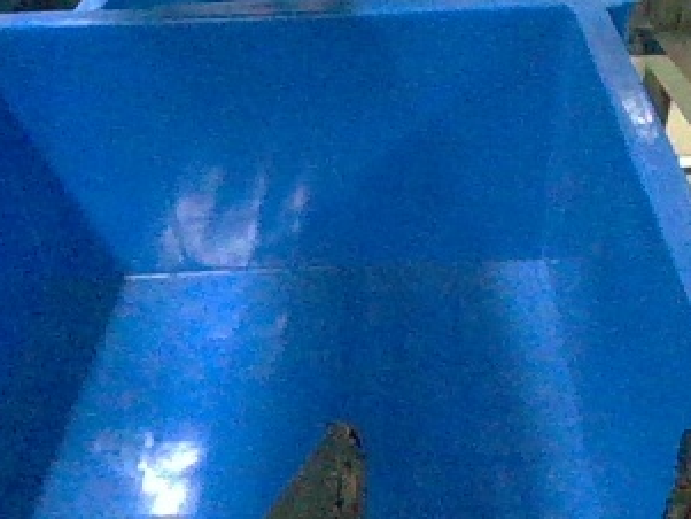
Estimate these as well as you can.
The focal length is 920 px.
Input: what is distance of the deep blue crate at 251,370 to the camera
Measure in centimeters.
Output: About 51.7 centimeters
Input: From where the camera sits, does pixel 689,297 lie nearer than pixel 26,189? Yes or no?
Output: Yes
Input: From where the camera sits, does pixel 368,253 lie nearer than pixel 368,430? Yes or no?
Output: No
